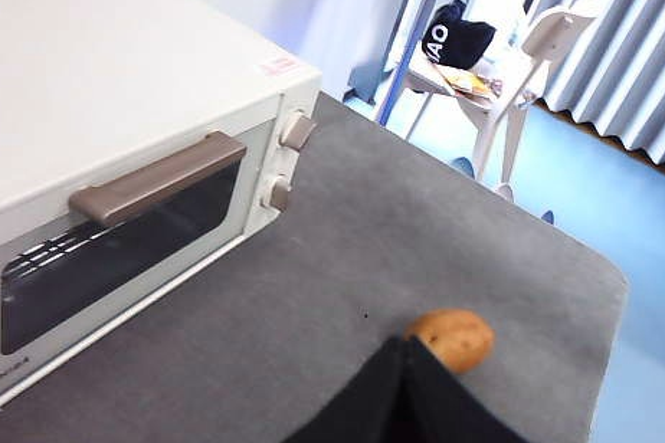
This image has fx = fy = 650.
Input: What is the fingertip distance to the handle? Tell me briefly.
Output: From the end effector fingertips to the handle it is 323 mm.
